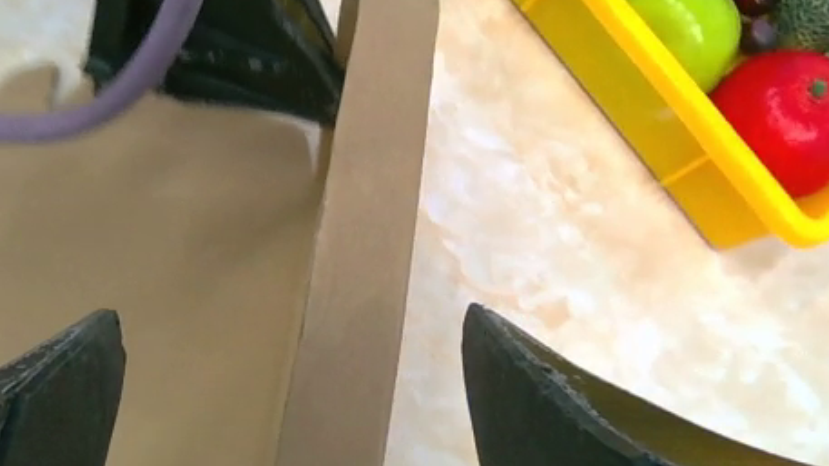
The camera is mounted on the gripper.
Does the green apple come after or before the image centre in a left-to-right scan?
after
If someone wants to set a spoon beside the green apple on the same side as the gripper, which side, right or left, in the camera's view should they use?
left
